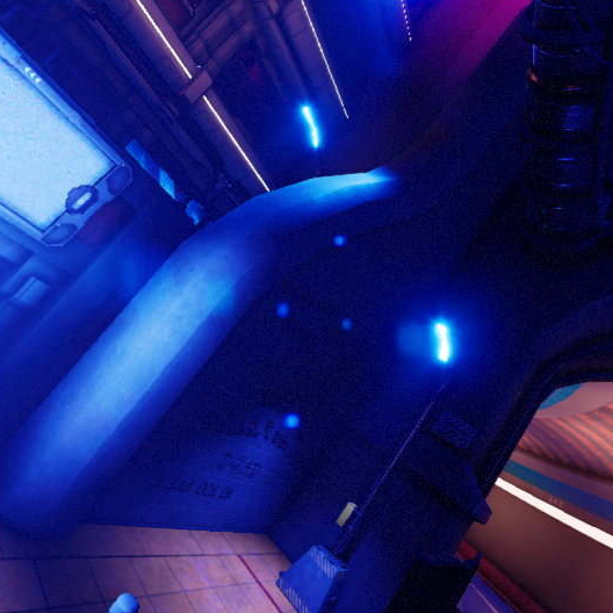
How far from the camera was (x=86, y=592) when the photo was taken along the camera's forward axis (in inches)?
175

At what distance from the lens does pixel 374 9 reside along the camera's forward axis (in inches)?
579

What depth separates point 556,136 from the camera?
7.26 meters

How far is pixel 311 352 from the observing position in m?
7.83

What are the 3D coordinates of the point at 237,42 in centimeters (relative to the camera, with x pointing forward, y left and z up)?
(1212, 216, 833)

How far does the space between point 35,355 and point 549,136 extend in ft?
32.9

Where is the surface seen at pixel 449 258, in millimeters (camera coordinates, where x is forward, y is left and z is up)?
(10781, -4216, 1394)

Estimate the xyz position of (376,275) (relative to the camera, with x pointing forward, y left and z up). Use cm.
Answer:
(845, -162, 69)

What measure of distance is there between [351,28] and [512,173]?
9241 millimetres

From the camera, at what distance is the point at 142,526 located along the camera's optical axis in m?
6.33

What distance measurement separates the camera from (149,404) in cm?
514

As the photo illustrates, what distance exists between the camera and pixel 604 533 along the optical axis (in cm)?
2646

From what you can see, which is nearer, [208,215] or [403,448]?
[208,215]

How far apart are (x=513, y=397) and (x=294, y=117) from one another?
1265 cm

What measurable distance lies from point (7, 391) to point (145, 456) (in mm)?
2235

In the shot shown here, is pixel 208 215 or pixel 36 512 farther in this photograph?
pixel 208 215

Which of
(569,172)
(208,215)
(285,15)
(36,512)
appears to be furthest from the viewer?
(285,15)

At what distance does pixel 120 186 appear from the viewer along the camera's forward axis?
5451mm

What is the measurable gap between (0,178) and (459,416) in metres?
9.83

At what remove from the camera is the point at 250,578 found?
7.02 metres

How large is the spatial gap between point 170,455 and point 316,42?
13.6 m

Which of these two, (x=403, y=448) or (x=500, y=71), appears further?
(x=500, y=71)

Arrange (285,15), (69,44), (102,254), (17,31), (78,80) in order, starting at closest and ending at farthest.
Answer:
(69,44) → (102,254) → (17,31) → (78,80) → (285,15)
